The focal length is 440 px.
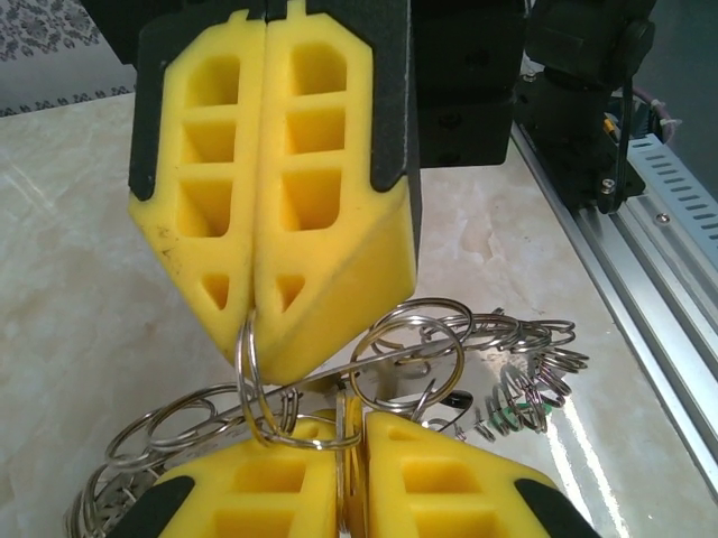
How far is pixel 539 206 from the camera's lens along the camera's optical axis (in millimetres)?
391

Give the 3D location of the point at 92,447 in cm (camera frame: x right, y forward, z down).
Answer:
(-18.5, 31.3, 12.5)

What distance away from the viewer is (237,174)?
0.076m

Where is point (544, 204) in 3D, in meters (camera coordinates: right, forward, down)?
(0.172, 0.392, -0.061)

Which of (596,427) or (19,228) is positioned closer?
(596,427)

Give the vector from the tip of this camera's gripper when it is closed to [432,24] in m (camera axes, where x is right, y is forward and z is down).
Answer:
(0.018, 0.009, -0.093)

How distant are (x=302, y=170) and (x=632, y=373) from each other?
31.1cm

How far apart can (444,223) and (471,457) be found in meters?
0.337

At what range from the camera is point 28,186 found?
500 mm

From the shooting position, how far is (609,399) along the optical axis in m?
0.289

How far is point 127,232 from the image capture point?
1.432ft

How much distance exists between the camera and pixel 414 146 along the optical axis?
0.081m

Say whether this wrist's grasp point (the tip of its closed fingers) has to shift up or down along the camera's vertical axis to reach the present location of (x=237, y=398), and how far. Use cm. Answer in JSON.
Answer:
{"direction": "down", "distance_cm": 5.7}

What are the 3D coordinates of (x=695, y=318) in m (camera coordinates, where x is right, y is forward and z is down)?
(0.247, 0.314, 0.033)

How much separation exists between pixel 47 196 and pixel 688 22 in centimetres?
77.6

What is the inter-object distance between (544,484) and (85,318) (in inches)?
16.13

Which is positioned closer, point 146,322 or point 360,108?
point 360,108

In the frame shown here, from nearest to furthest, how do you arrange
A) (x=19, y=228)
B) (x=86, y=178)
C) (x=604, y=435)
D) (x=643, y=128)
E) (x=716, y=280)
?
(x=604, y=435) < (x=716, y=280) < (x=643, y=128) < (x=19, y=228) < (x=86, y=178)

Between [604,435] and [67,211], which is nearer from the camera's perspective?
[604,435]

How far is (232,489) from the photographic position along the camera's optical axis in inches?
2.52

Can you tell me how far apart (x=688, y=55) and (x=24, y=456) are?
0.744 m

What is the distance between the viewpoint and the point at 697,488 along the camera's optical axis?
255 mm

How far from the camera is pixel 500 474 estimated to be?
65 millimetres

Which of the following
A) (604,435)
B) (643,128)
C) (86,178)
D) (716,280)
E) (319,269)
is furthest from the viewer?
(86,178)

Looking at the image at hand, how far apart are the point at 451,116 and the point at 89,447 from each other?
33.5cm

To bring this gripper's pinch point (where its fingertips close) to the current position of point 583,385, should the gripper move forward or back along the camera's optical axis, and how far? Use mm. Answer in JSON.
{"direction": "forward", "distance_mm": 203}

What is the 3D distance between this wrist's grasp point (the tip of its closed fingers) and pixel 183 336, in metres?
0.299
